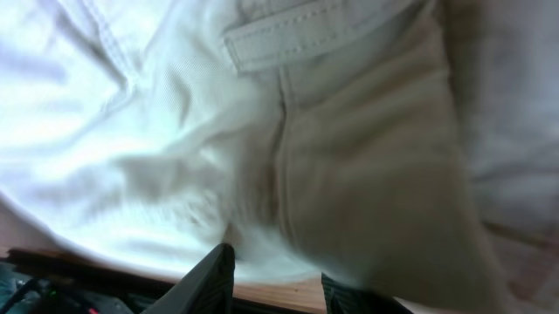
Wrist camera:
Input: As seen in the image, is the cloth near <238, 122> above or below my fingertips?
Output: above
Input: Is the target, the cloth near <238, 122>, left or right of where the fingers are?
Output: left
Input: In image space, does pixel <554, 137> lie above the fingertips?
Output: yes
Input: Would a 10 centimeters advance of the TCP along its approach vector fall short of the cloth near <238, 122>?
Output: no
